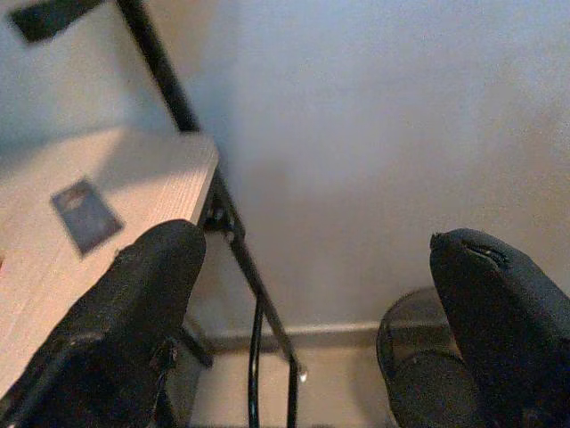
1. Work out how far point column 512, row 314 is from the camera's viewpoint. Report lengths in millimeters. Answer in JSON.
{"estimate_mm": 68}
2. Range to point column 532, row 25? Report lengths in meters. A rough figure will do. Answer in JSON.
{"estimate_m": 0.39}
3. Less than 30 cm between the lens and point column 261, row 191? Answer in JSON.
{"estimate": false}
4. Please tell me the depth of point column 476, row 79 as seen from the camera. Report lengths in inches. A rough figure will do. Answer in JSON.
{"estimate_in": 17}
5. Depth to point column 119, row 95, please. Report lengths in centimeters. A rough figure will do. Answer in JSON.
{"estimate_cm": 45}
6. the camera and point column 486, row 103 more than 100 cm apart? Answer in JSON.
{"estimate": false}
